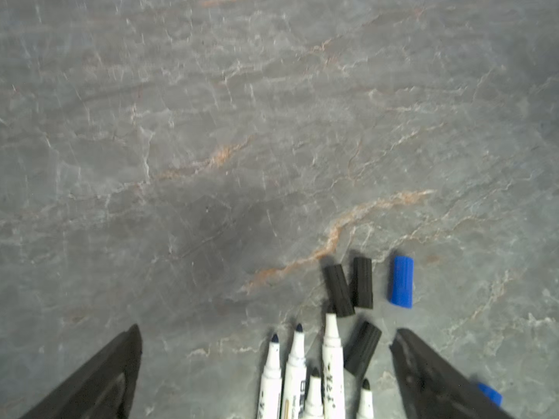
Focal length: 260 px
> Suppose an object were set at the exact midpoint of the pen at x=294, y=389 and the blue cap at x=402, y=291. Would it show up left of the pen at x=294, y=389 in the image?
no
> For someone opposite the camera, to bring the pen at x=294, y=389 closer to the blue cap at x=402, y=291, should I say move it to your right or left?
left
> Starting a slow upward pan at the bottom of the picture, which would a viewer see before the other: the blue cap at x=402, y=291 or the pen at x=294, y=389?
the pen
